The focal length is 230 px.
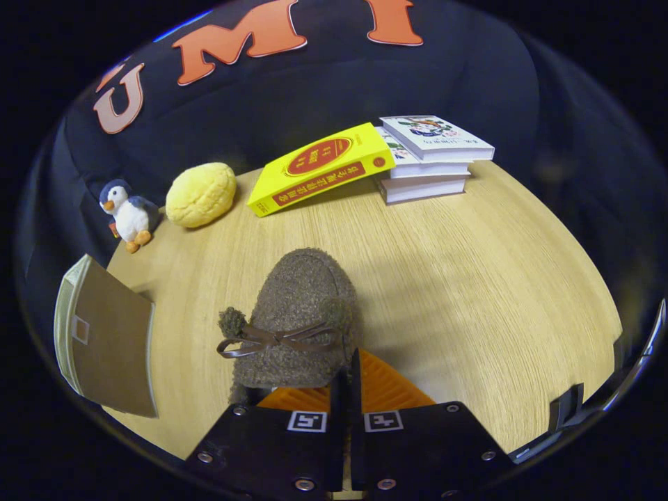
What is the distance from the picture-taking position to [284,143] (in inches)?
21.36

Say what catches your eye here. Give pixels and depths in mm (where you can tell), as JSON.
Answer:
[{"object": "box", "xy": [104, 334]}, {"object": "fuzzy brown shoe", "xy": [300, 321], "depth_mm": 134}]

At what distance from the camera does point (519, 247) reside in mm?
241

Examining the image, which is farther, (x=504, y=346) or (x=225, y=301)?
(x=225, y=301)

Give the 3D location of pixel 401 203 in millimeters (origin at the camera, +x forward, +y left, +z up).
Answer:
(338, -104, 85)

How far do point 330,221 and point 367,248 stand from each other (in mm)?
83

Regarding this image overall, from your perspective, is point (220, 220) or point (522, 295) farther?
point (220, 220)

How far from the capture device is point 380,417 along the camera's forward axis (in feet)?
0.20

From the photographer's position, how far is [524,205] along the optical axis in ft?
0.95

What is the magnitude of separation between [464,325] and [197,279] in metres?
0.39

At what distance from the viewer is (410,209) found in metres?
0.33

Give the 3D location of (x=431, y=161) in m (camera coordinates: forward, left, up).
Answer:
(0.298, -0.143, 0.156)

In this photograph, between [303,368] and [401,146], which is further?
[401,146]

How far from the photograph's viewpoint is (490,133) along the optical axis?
47.5 cm

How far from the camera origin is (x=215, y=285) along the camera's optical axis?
0.31 meters

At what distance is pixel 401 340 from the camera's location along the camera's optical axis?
210 millimetres

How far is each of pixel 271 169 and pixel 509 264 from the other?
17.67 inches

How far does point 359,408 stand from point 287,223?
325 millimetres
